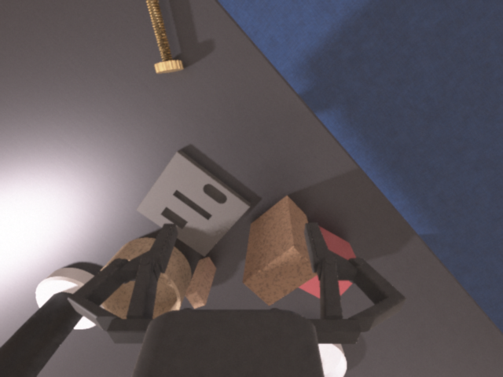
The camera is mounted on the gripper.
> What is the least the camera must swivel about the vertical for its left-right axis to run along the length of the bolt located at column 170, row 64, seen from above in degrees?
81 degrees
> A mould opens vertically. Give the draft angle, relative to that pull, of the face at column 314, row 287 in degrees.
90 degrees
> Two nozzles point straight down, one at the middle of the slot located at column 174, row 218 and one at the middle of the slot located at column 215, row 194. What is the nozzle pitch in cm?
5.7 centimeters
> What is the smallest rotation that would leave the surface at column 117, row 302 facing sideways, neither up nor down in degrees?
0 degrees
